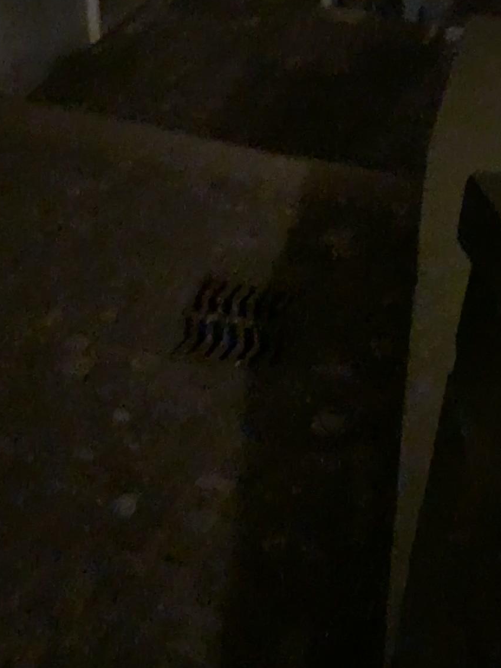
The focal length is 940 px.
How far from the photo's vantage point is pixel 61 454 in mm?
2754

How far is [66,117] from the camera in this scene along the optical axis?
442 centimetres

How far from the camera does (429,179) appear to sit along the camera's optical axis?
346 centimetres

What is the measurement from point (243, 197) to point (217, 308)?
768mm

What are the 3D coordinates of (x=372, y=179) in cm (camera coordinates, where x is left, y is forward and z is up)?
(-54, 416, 69)

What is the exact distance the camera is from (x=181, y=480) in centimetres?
268

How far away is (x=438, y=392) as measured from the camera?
2619 mm

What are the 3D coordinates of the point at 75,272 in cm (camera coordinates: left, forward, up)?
(64, 347, 23)

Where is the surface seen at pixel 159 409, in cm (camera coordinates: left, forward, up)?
(28, 293, -23)

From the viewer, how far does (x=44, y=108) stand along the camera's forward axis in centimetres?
453

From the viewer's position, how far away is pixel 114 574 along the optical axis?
2.41 meters

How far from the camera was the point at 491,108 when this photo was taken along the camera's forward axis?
12.8ft

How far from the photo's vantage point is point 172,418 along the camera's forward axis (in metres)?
2.90
